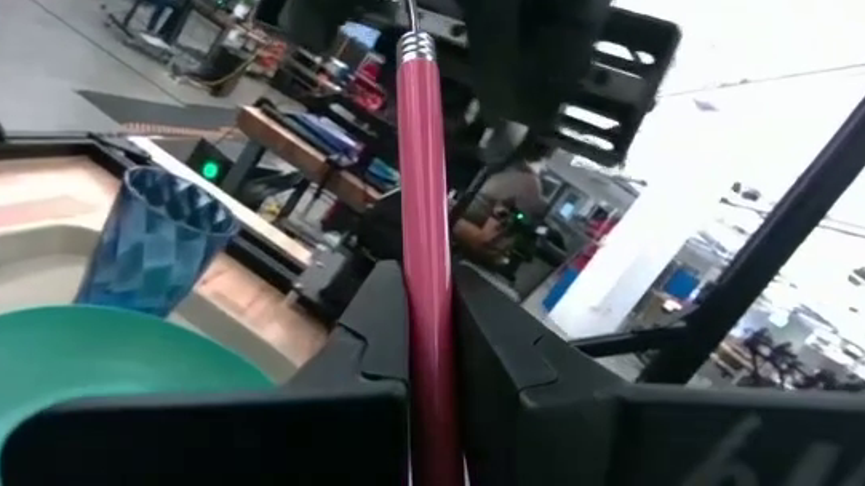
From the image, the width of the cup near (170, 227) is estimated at 74 mm.
